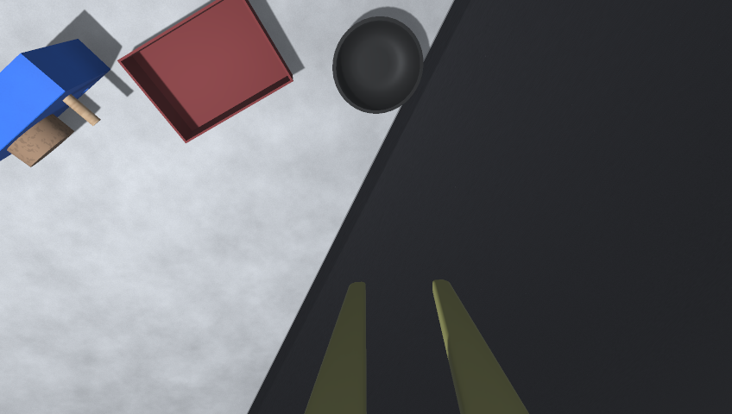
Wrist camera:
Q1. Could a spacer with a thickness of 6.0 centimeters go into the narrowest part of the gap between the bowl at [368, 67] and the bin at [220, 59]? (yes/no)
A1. No.

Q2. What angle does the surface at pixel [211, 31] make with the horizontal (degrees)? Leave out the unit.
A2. 0

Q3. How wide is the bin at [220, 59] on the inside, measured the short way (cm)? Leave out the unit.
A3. 7.3

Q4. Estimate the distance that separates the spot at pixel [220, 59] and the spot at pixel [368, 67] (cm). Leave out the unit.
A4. 12.7

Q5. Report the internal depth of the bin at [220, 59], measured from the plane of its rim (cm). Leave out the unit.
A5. 2.7

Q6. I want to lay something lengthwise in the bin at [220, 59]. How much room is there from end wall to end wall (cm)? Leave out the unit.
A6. 10.3

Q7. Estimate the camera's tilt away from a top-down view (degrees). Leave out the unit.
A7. 31

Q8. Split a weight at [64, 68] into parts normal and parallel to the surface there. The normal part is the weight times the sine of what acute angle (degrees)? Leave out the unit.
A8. 0

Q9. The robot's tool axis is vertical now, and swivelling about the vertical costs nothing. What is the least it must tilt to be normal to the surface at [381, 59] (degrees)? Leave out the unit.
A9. 0

